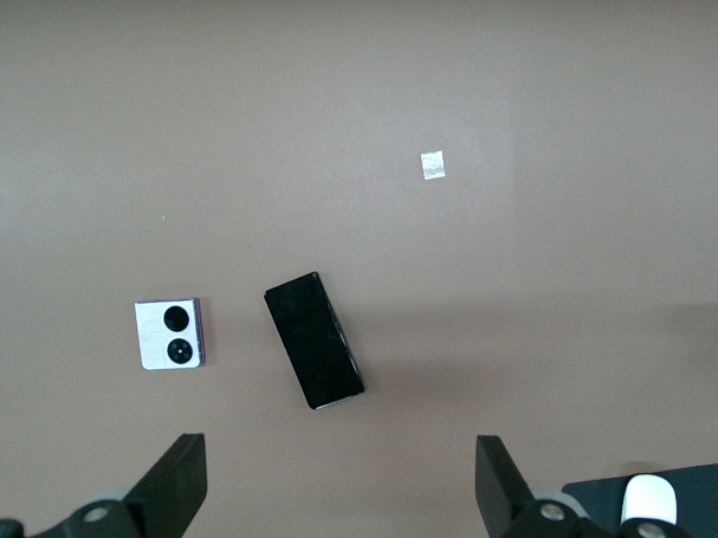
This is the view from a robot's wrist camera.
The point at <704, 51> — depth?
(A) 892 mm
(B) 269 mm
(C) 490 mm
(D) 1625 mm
C

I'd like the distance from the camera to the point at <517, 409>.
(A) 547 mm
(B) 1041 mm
A

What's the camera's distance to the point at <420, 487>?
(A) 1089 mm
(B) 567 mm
B

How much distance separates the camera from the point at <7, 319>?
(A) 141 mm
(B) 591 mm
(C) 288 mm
B

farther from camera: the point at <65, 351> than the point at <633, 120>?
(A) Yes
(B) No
A

